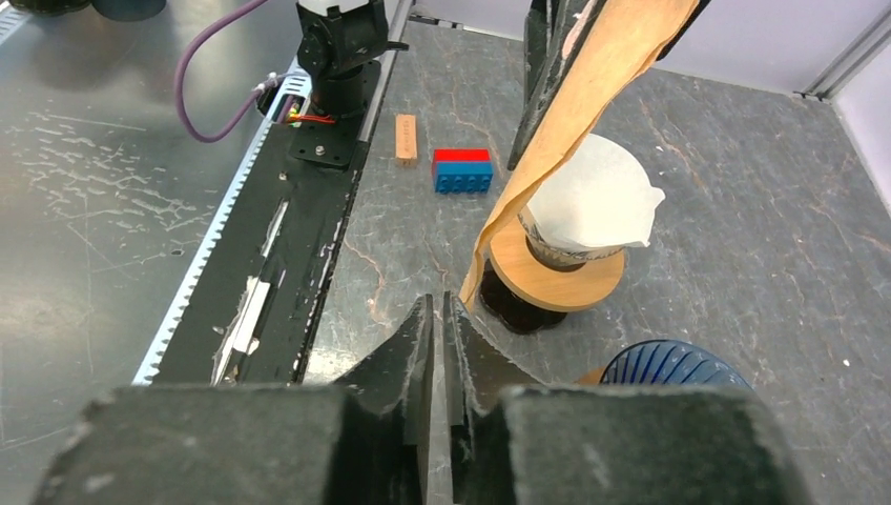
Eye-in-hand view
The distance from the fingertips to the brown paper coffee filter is 0.095 meters.
